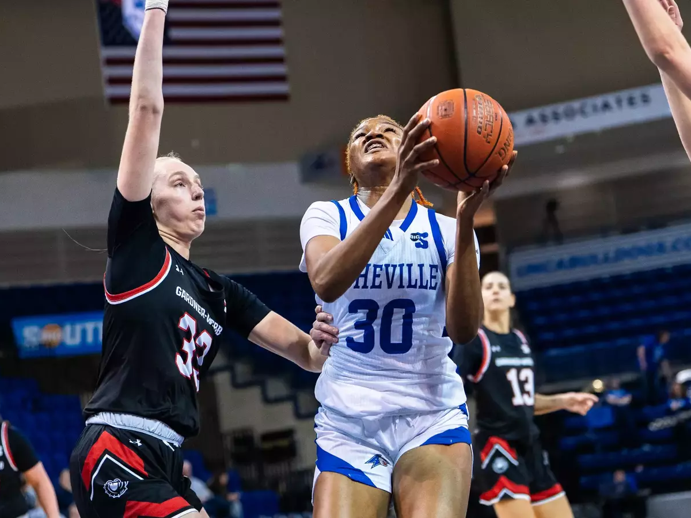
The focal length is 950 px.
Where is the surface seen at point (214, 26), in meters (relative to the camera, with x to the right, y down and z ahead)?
(-2.19, -3.89, 15.85)

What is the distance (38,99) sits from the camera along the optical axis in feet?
59.2

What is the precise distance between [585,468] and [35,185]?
36.3 ft

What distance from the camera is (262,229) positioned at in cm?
1958

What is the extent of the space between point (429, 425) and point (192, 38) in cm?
1352

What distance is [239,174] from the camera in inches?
753

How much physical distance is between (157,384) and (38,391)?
1365 centimetres

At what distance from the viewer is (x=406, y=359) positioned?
3.44 metres

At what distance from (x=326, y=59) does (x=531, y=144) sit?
4.74 meters

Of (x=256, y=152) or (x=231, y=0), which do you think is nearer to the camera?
(x=231, y=0)

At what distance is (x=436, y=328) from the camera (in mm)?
3487

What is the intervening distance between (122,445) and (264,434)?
1293 cm

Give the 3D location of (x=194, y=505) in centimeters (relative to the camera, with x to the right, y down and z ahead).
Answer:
(-53, 87, 333)

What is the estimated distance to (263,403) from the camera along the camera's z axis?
55.7 ft

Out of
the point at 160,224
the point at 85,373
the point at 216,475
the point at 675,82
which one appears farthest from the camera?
the point at 85,373

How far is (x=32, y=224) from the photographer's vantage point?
1788cm

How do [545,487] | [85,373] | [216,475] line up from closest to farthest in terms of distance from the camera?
1. [545,487]
2. [216,475]
3. [85,373]

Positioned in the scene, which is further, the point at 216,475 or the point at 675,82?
the point at 216,475

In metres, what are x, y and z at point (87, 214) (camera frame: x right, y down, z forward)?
(-4.89, -0.84, 17.95)

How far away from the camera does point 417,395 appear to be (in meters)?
3.41

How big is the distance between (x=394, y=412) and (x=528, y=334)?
15816 millimetres

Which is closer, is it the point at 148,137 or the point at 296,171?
the point at 148,137

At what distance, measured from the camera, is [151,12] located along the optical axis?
3.22m
